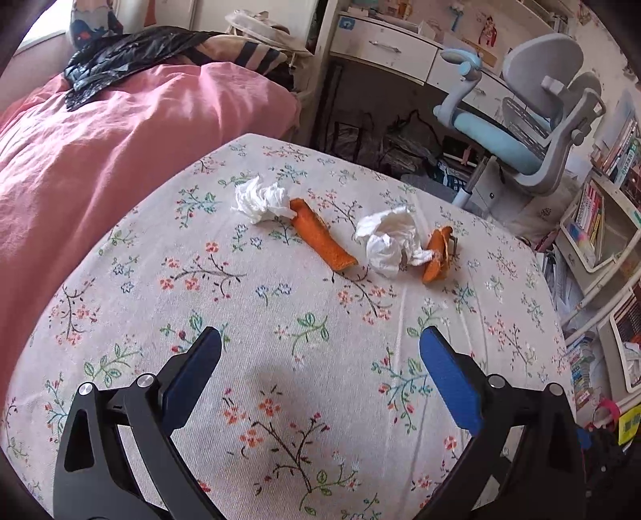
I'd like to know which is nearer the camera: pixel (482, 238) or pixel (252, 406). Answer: pixel (252, 406)
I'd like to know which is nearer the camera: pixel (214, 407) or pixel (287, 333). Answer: pixel (214, 407)
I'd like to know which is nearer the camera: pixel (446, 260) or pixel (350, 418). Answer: pixel (350, 418)
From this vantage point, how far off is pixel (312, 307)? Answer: about 159 millimeters
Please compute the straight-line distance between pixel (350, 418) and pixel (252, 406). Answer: about 53 millimeters
